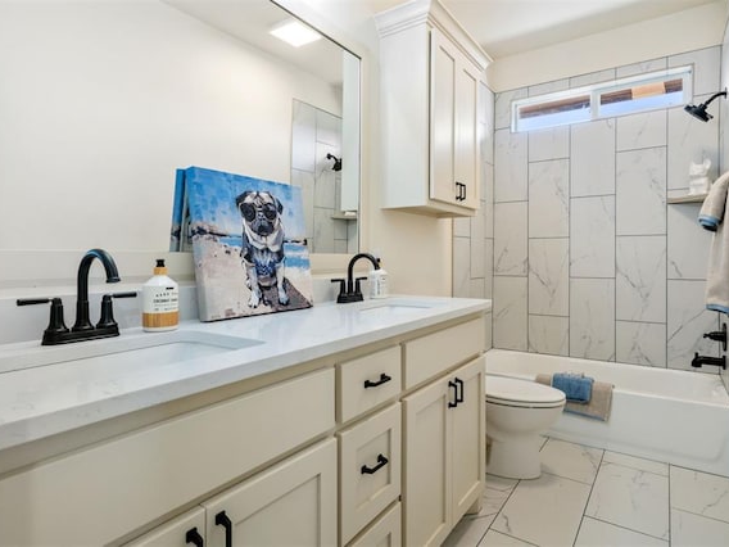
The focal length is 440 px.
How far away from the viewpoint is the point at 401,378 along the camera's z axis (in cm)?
129

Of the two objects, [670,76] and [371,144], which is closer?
[371,144]

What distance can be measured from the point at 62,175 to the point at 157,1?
0.60 m

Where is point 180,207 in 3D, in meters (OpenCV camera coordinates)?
(-0.55, -0.20, 1.34)

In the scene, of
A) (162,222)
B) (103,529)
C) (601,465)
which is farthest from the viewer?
(601,465)

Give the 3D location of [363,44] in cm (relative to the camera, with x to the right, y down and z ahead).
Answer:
(0, -109, 210)

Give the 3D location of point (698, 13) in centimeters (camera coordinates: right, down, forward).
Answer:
(211, -164, 274)

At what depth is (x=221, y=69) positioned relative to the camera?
146 cm

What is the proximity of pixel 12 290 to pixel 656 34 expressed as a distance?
12.2 ft

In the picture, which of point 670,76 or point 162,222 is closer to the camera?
point 162,222

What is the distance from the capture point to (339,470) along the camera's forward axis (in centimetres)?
104

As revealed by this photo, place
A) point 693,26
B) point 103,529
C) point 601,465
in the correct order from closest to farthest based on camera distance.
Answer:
point 103,529, point 601,465, point 693,26

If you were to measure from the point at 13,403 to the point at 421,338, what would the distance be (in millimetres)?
1031

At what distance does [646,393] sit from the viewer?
2.59 meters

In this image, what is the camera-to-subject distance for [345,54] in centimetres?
200

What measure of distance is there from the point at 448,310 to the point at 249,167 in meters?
0.86

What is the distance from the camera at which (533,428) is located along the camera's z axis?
213 cm

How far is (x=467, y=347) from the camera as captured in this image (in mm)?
1721

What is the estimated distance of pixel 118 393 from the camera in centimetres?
62

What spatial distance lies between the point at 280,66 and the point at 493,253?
2452 mm

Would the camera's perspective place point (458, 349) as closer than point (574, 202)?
Yes

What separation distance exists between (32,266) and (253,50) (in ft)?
3.32

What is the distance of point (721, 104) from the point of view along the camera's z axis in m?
2.66
